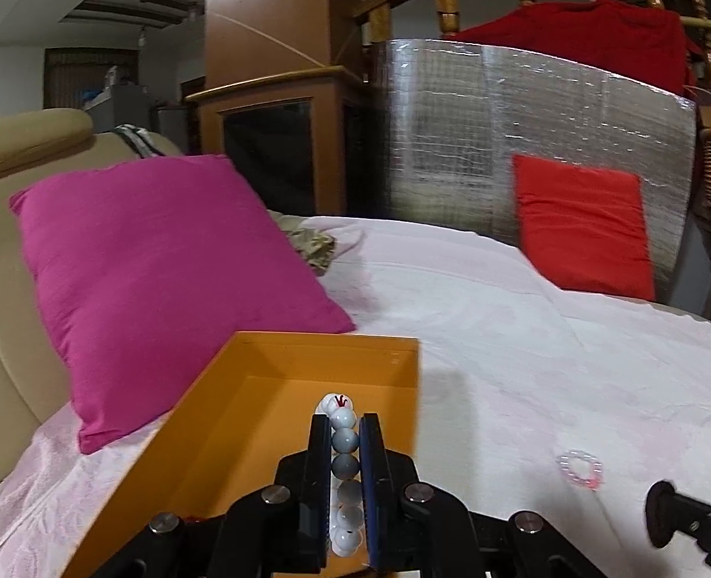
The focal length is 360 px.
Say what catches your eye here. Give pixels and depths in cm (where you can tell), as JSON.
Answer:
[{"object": "orange box", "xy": [247, 399], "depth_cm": 35.8}, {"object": "white bead bracelet", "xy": [344, 475]}]

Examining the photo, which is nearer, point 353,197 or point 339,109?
point 339,109

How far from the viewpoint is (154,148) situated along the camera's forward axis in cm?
72.4

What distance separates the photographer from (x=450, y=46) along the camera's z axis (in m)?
0.818

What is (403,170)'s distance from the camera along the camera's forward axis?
3.400ft

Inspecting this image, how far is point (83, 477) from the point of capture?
241mm

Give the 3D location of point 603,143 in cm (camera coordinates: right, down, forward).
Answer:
(72.1, -44.8, 79.8)

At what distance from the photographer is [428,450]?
0.288 metres

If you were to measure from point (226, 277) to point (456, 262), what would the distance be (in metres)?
0.395

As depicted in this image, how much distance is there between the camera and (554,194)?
0.829 metres

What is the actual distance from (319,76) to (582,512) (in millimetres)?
931

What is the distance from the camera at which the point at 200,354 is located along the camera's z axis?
1.132 ft

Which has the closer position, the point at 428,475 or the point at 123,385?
the point at 428,475

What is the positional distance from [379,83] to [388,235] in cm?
56.6

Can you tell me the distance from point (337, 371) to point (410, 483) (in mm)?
305

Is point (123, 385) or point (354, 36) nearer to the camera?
point (123, 385)

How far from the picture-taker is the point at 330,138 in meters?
0.834

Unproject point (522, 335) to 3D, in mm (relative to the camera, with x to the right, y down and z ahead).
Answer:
(245, 63, 482)
